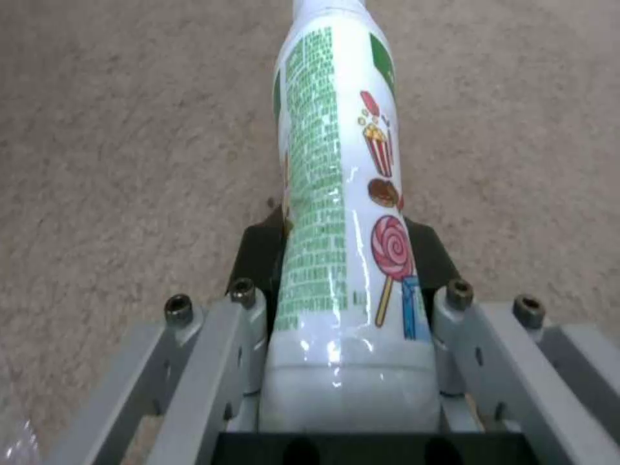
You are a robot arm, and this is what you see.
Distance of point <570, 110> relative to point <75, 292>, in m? 0.269 metres
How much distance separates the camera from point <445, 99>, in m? 0.180 metres
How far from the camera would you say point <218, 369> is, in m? 0.065 metres
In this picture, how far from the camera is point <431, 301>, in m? 0.093 metres
